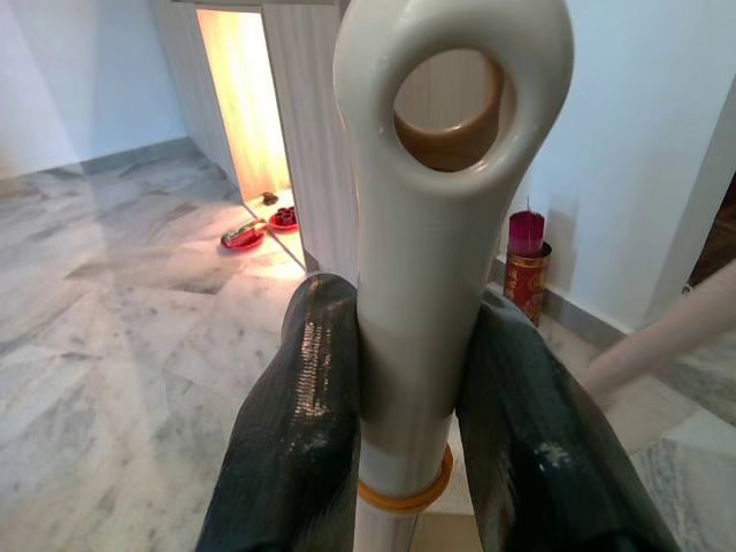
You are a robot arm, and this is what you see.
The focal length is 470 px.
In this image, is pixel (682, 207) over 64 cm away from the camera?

yes

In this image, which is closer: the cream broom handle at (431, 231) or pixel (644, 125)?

the cream broom handle at (431, 231)

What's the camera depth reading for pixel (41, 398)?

108.0 cm

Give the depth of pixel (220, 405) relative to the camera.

102.7 cm

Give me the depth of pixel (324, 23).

82.8 cm

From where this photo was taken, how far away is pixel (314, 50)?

89.0 cm

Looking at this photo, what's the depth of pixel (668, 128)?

81.2 cm

